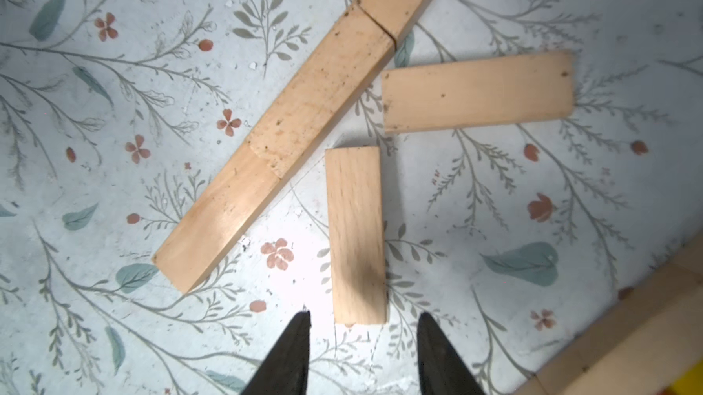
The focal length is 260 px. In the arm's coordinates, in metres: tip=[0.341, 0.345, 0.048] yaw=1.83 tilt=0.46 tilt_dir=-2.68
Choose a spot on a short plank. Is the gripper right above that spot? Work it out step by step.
Short plank: at (354, 232)
Where the gripper would land: (371, 297)
Offset right in the picture ≈ -0.008 m
Offset up in the picture ≈ 0.027 m
Picture right, in the arm's axes = (cos(yaw), sin(yaw)) = (cos(1.83), sin(1.83)) = (-0.256, 0.967)
Picture up, in the arm's axes = (-sin(yaw), cos(yaw)) = (-0.967, -0.256)
Move = offset right × picture right + offset up × picture up = -0.008 × (-0.256, 0.967) + 0.027 × (-0.967, -0.256) = (-0.024, -0.015) m
Target = tip + move = (0.341, 0.345) + (-0.024, -0.015) = (0.317, 0.330) m
Length of the move = √((-0.024)² + (-0.015)²) = 0.028 m
Lined up (within 0.02 m)? 0.028 ≥ 0.02, so no
